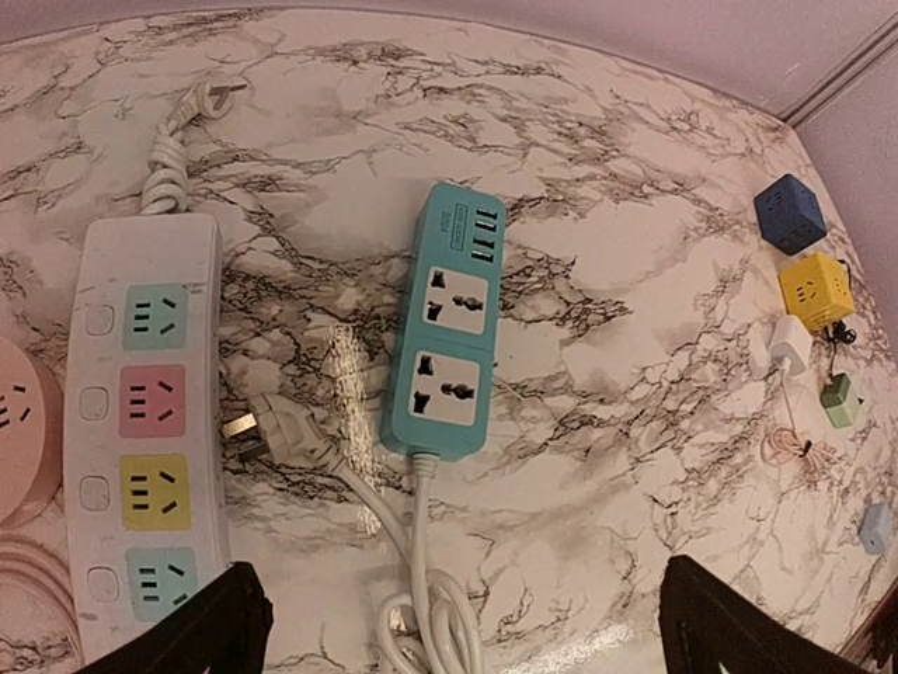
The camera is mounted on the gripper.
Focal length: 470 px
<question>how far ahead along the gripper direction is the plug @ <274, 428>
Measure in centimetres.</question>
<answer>12.7 cm</answer>
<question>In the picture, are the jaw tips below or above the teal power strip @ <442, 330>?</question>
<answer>Below</answer>
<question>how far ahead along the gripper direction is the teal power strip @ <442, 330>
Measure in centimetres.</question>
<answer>16.4 cm</answer>
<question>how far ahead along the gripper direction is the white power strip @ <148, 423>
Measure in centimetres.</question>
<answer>8.9 cm</answer>
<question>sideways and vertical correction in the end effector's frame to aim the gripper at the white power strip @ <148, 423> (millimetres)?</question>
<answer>Left: 143 mm / down: 21 mm</answer>
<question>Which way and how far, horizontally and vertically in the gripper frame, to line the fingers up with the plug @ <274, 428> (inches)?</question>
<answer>Left: 3.8 in / down: 1.8 in</answer>
